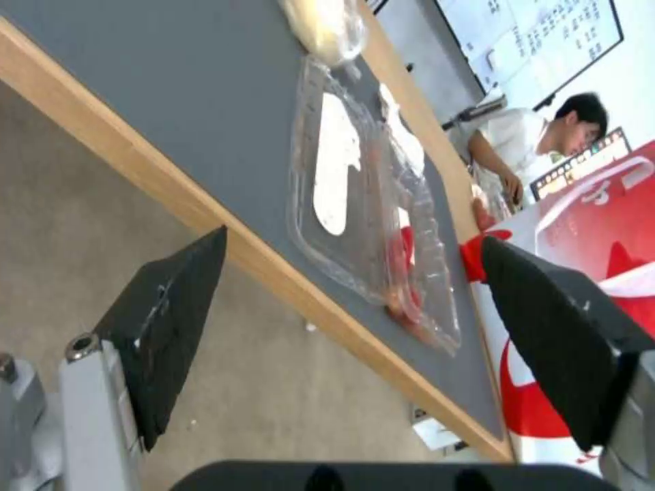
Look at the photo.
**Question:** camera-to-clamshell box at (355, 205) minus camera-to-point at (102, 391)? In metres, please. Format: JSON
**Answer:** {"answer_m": 0.259}

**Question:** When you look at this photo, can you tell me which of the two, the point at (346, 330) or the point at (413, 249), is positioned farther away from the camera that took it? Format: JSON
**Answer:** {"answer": "point at (413, 249)"}

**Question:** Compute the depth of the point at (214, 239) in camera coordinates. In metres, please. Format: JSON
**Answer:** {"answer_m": 0.118}

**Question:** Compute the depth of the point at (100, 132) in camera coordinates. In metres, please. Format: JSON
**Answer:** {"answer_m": 0.171}

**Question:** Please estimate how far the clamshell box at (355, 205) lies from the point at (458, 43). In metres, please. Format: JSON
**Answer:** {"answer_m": 3.267}

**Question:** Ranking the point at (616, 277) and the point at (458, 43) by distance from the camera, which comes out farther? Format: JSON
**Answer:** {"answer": "point at (458, 43)"}

